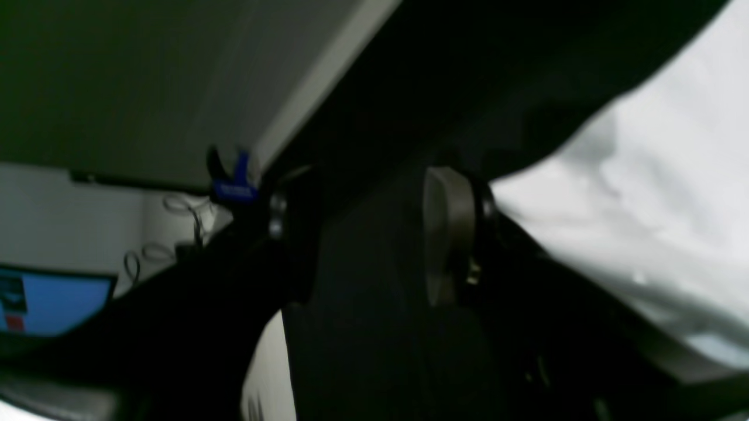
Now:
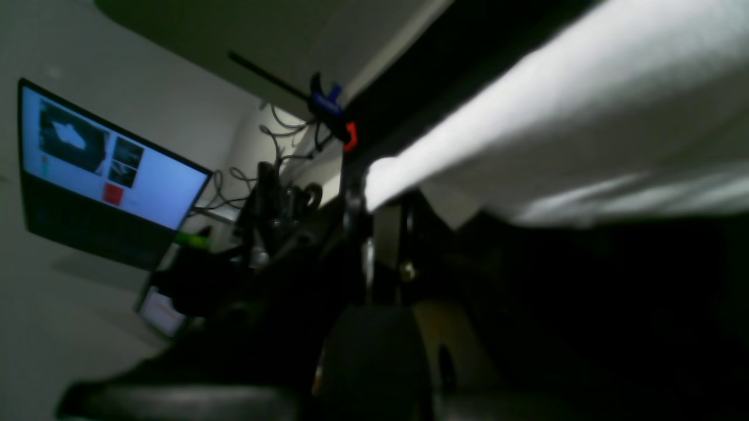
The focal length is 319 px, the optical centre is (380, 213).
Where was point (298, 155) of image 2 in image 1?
[222, 227]
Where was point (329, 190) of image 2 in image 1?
hidden
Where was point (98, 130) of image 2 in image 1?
out of view
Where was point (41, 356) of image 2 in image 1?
out of view
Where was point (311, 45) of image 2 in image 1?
[193, 117]
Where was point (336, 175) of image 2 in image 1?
hidden
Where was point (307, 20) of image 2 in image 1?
[177, 92]
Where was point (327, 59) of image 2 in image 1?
[222, 126]
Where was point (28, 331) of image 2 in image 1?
out of view
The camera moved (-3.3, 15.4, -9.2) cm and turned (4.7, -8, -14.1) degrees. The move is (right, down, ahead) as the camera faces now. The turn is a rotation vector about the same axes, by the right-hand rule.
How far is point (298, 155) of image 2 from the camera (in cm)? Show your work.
Same point in image 1: (222, 227)
Lens distortion: small
With the camera's turn undone = (222, 227) rotated by (-4.7, 8, 14.1) degrees = (272, 220)
Shift in y = 220 − 155 = 65 px
Pixels from centre = 220 − 213 = 7 px
Depth = (focal length × move down − pixels from centre × move ahead) / shift = (319 × 15.4 − 7 × (-9.2)) / 65 = (4912.6 − (-64.4)) / 65 = 4977 / 65 = 76.6 cm
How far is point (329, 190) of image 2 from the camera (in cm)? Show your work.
Same point in image 1: hidden, so can't triangulate
Depth ≈ 56.6 cm
